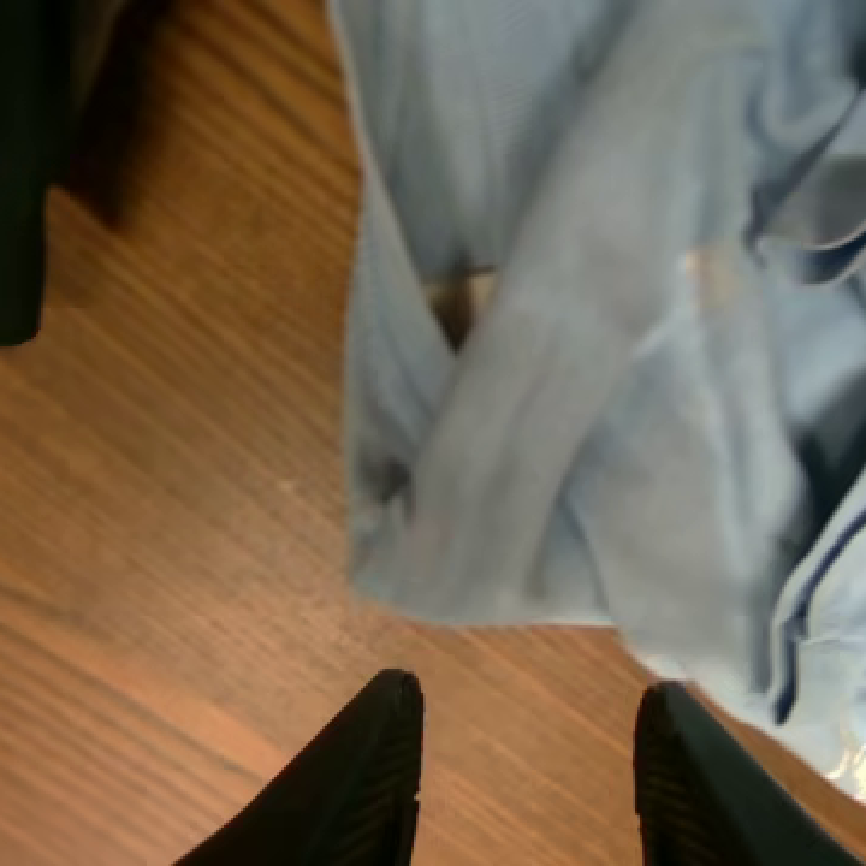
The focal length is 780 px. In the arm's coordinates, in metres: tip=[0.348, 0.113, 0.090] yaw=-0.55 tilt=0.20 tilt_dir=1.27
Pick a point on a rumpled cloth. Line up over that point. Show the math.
Rumpled cloth: at (725, 362)
Spot straight below the gripper: (550, 469)
Offset right in the image: about 0.038 m
Offset up in the image: about 0.029 m
Image right, in the arm's axes = (cos(yaw), sin(yaw)) = (cos(-0.55), sin(-0.55)) = (0.853, -0.523)
Image up, in the arm's axes = (-sin(yaw), cos(yaw)) = (0.523, 0.853)
Move = offset right * image right + offset up * image up = 0.038 * (0.853, -0.523) + 0.029 * (0.523, 0.853) = (0.048, 0.005) m
Goal = tip + move = (0.348, 0.113) + (0.048, 0.005) = (0.396, 0.118) m
Distance to move = sqrt(0.048^2 + 0.005^2) = 0.048 m
Lined up already (within 0.02 m)? 0.048 >= 0.02, so no
